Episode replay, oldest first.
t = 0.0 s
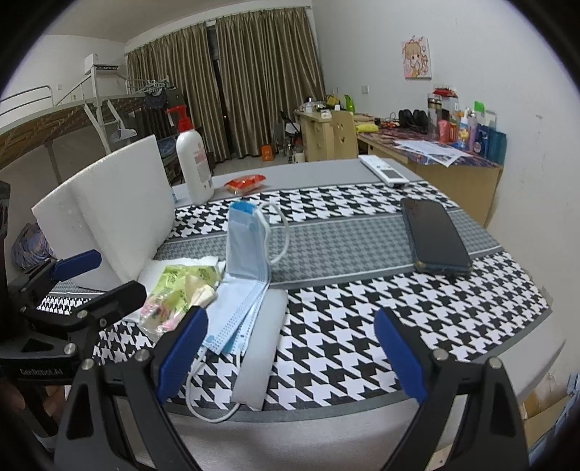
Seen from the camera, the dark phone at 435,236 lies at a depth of 235 mm.
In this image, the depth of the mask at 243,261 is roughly 210 mm.
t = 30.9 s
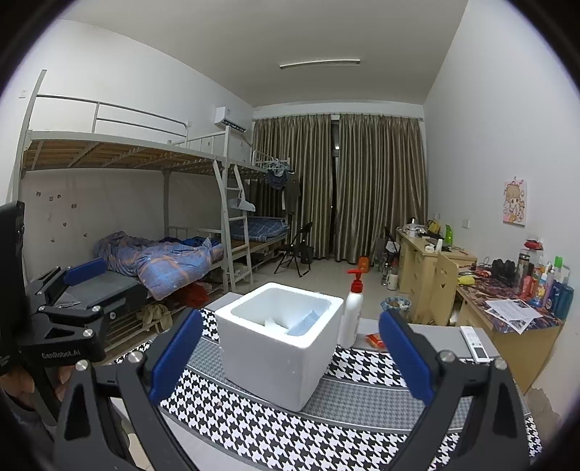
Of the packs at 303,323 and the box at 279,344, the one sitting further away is the packs.
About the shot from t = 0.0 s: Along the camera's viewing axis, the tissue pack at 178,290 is 184 mm out.
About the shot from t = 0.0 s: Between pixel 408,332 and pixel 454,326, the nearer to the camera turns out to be pixel 408,332.
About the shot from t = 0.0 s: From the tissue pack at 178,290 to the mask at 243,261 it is 69 mm.
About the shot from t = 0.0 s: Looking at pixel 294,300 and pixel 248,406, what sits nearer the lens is pixel 248,406.
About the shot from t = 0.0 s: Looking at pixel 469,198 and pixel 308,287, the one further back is pixel 469,198.
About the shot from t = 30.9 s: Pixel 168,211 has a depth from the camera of 2547 mm.
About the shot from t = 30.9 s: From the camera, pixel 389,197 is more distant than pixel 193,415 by 3272 mm.
